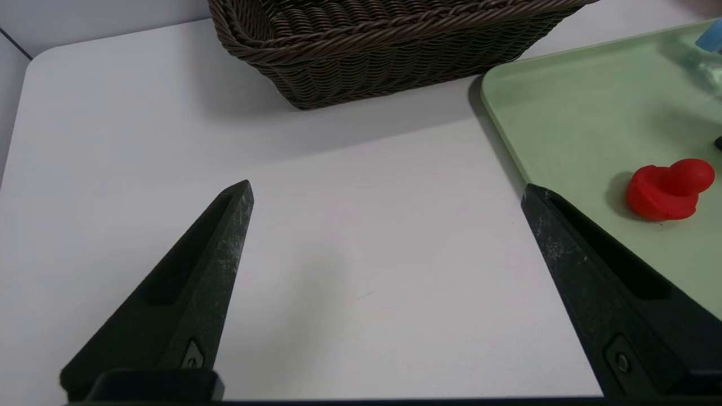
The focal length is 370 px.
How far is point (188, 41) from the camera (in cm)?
38.7
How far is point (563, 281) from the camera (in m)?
0.098
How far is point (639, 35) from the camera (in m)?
0.356
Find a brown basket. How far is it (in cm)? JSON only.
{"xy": [342, 51], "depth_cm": 24.5}
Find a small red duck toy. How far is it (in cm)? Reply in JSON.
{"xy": [665, 188], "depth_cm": 26.3}
